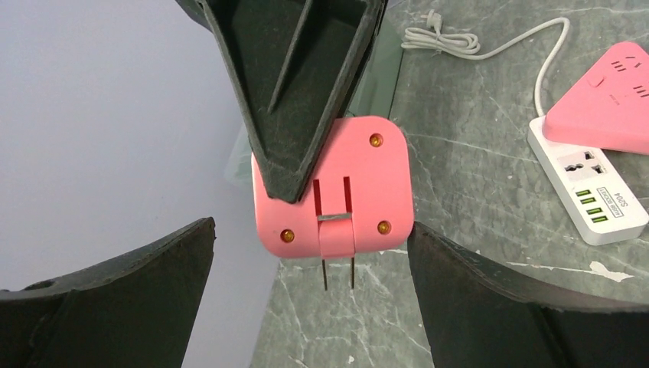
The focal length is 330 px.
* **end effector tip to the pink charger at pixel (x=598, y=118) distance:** 0.368 m
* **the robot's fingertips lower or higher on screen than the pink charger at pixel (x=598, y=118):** lower
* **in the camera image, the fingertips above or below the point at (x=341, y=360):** above
